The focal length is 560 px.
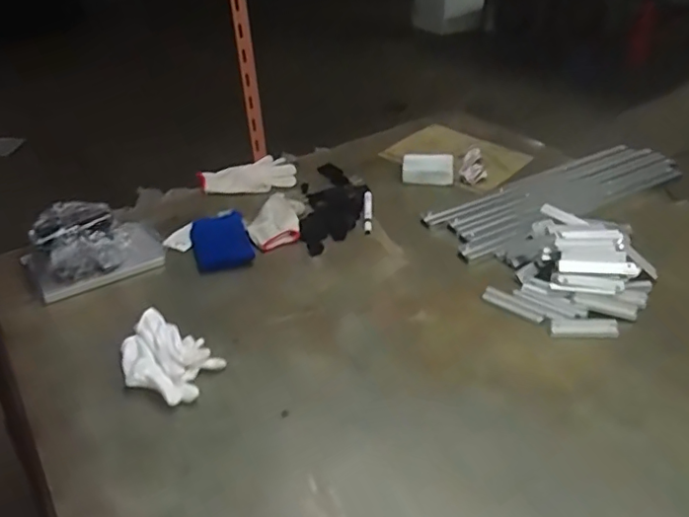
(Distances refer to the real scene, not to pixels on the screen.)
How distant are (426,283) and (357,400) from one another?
0.281 metres

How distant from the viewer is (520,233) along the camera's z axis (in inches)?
41.53

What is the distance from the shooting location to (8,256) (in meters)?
1.015

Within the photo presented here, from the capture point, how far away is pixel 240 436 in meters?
0.711

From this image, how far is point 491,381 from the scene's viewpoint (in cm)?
79.2

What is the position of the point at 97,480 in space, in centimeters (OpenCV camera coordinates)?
(-28.7, 25.9, 65.3)

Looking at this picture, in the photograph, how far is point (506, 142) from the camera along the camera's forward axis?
1.396 metres

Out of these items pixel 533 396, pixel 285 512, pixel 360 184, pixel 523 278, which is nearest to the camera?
pixel 285 512

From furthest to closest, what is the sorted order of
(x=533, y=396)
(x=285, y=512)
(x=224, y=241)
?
(x=224, y=241), (x=533, y=396), (x=285, y=512)

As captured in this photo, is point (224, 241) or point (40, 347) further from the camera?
point (224, 241)

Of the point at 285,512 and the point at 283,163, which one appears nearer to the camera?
the point at 285,512

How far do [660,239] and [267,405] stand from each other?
76.4 centimetres

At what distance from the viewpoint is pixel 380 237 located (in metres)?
1.092

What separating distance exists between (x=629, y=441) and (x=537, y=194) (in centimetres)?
58.4

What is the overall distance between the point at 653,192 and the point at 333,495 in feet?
2.973

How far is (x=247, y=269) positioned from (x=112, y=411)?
360 mm

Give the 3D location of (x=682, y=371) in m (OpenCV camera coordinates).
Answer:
(0.471, 0.157, 0.783)

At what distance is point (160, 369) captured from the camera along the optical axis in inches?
30.39

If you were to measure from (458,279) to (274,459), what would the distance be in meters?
0.454

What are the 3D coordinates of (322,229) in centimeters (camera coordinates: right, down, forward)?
(-4.4, -5.7, 110.4)

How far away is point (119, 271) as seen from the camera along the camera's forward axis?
992 mm

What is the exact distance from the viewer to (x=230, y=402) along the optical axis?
29.92 inches

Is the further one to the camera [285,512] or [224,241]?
[224,241]
